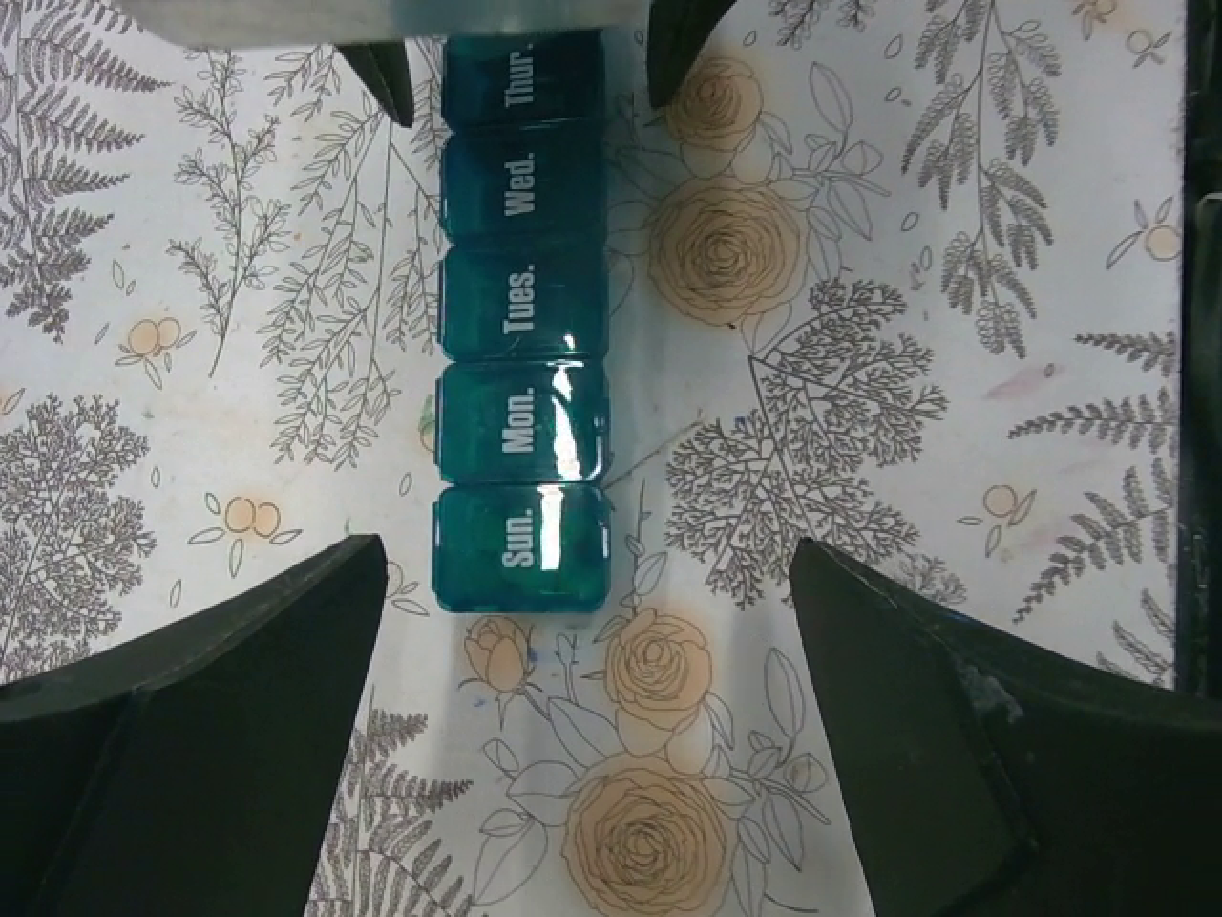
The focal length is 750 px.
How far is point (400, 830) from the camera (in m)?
0.185
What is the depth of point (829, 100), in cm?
19.2
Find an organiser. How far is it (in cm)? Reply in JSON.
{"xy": [524, 402], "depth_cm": 17.0}
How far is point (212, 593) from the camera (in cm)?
20.0
